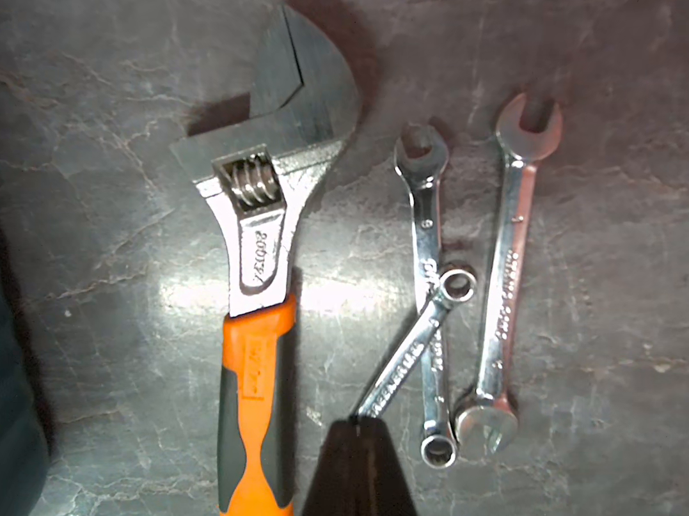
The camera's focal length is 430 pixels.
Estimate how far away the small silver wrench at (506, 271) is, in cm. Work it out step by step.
Actual size ≈ 11.9 cm
Endpoints: (479, 456), (528, 131)
Size in the image = √((528 - 479)² + (456 - 131)²) = 329 px
Distance from the camera = focal length × actual size / size in the image = 430 × 11.9 / 329 = 15.6 cm
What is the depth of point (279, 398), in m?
0.148
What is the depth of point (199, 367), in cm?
16.0
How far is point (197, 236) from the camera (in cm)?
14.6
